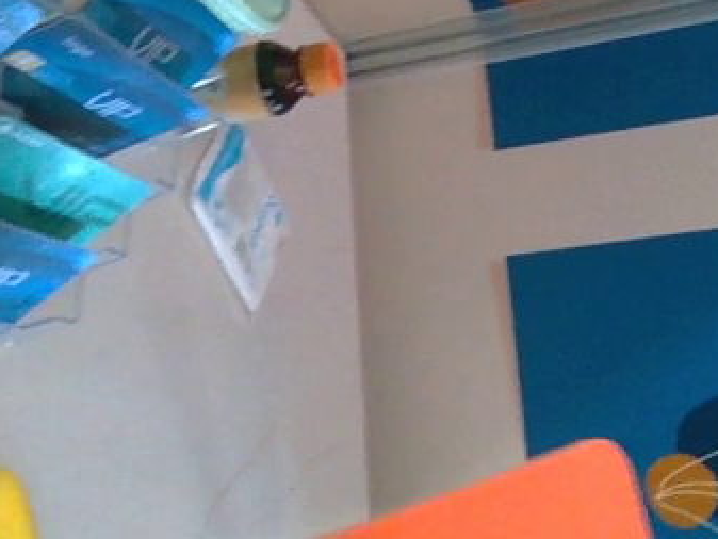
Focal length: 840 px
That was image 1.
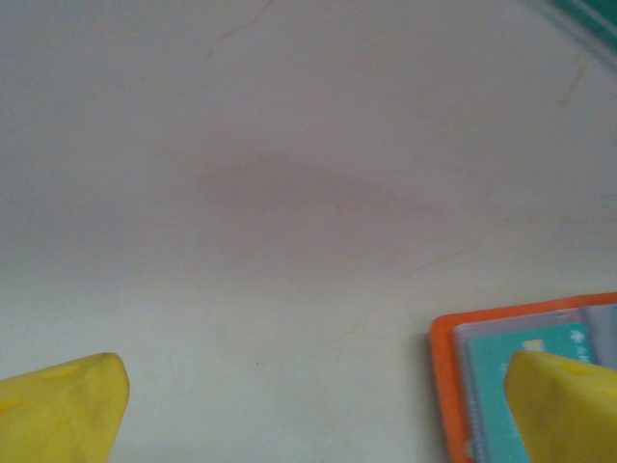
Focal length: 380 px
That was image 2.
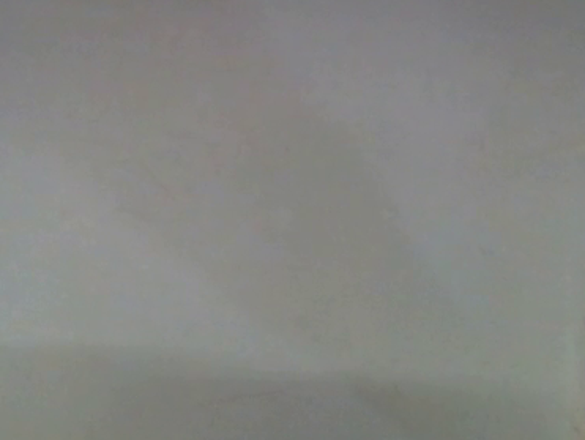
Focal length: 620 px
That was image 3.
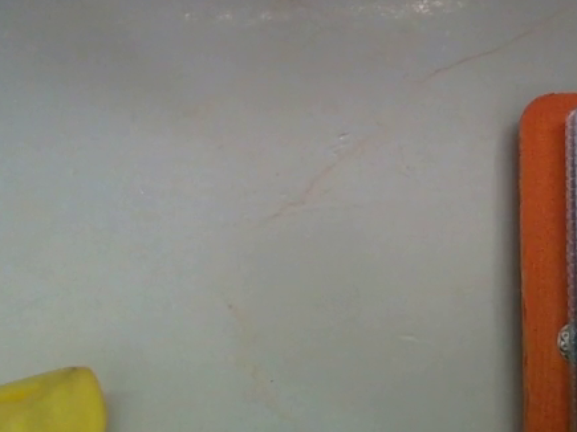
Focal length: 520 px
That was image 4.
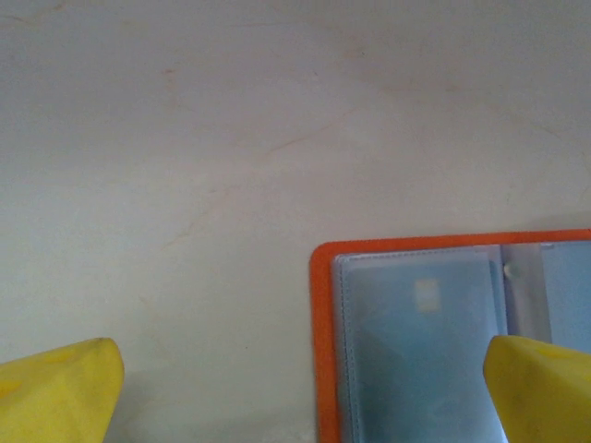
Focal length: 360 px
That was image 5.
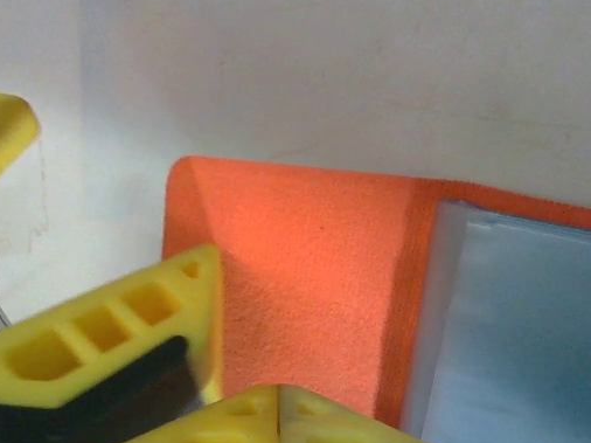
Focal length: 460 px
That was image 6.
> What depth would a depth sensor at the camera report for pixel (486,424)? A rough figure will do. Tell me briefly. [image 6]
11 centimeters.
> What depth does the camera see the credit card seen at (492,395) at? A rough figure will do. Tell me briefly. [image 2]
Maybe 14 centimeters.
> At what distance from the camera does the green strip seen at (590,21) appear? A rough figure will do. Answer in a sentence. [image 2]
That's 20 centimeters.
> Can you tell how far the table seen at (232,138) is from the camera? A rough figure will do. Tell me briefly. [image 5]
Looks like 13 centimeters.
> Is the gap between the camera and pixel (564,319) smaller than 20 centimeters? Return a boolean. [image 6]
true
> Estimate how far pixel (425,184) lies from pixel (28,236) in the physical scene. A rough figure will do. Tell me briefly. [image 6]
39 centimeters
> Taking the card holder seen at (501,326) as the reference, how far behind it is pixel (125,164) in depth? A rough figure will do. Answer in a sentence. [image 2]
The gap is 3 centimeters.
